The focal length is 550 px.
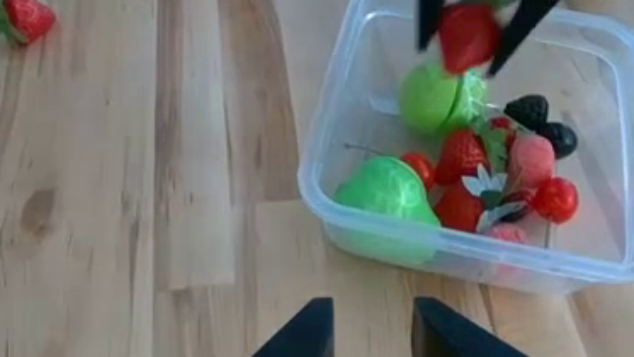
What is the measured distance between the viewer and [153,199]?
0.314 meters

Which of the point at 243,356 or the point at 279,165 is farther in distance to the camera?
the point at 279,165

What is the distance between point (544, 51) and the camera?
1.310 ft

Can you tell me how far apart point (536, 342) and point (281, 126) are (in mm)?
192

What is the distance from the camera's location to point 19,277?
284 millimetres

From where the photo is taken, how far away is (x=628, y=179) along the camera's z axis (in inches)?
11.92

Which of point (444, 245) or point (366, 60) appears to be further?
point (366, 60)

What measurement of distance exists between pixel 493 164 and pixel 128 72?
236mm

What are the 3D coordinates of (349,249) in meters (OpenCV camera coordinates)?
(0.017, 0.038, 0.298)

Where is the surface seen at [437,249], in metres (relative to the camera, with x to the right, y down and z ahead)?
(0.056, 0.033, 0.256)

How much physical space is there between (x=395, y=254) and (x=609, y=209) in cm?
14.1

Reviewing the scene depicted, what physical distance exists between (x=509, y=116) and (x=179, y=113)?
202 mm

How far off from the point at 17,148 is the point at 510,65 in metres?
0.321

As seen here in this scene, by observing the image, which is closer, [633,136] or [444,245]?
[444,245]

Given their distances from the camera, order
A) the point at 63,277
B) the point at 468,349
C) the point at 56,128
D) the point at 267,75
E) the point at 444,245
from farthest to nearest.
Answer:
the point at 267,75 > the point at 56,128 > the point at 63,277 > the point at 444,245 > the point at 468,349

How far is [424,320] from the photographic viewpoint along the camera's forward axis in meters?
0.094

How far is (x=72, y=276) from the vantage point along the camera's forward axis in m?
0.286

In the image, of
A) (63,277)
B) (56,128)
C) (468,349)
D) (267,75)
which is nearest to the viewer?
(468,349)

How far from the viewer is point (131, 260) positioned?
29.3cm

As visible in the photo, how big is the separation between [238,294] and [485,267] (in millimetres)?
129

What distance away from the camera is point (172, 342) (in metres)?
0.269

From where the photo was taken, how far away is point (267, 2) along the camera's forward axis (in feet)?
1.346

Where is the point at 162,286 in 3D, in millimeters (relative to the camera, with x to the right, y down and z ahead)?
(-80, 56, 286)
